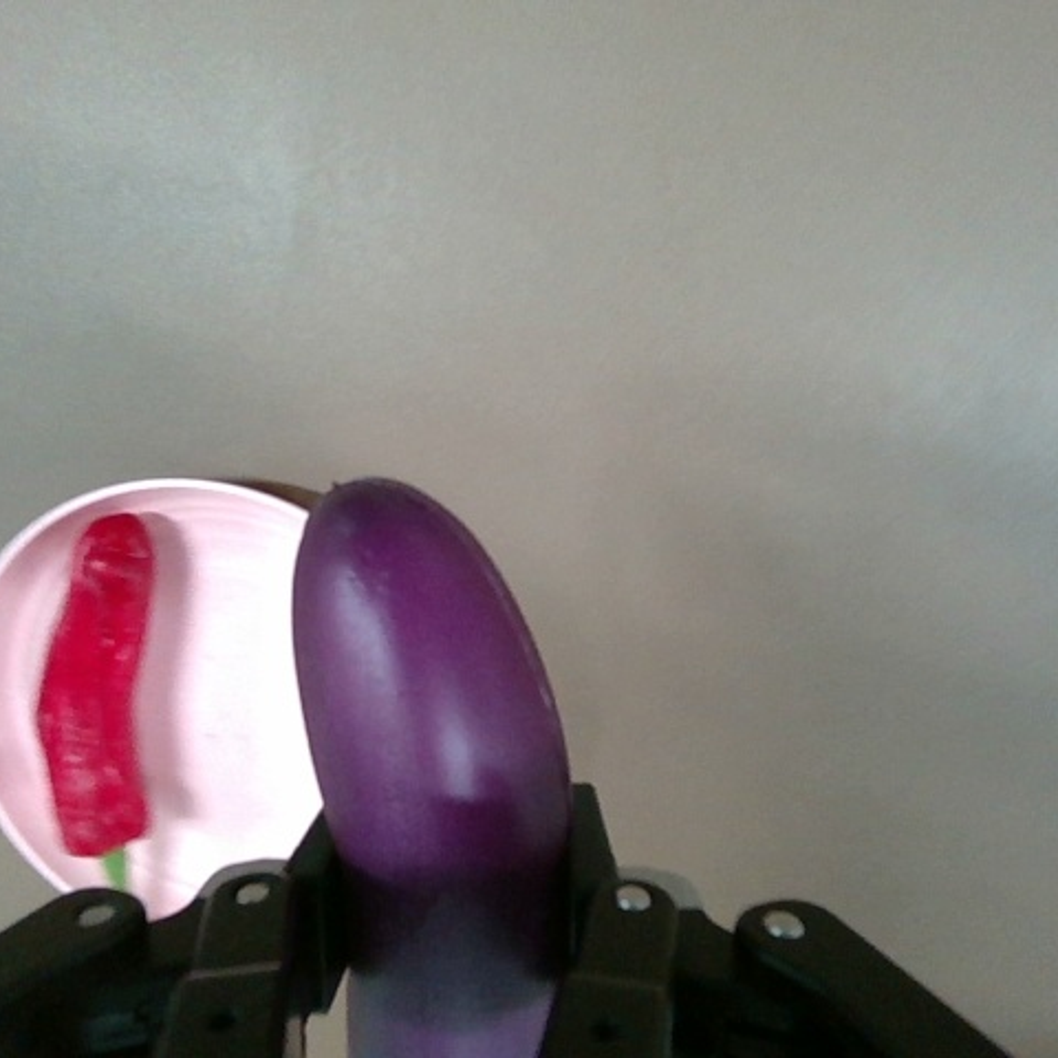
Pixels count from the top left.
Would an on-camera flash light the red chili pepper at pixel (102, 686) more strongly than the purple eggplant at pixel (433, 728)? no
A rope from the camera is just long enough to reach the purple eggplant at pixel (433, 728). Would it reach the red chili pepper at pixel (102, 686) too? no
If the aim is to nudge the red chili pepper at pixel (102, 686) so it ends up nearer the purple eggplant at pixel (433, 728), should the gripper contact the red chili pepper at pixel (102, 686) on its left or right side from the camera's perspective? left
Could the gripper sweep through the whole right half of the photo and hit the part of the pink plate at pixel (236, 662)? no
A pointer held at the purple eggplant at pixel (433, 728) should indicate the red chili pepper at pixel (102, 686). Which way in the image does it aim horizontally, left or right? left
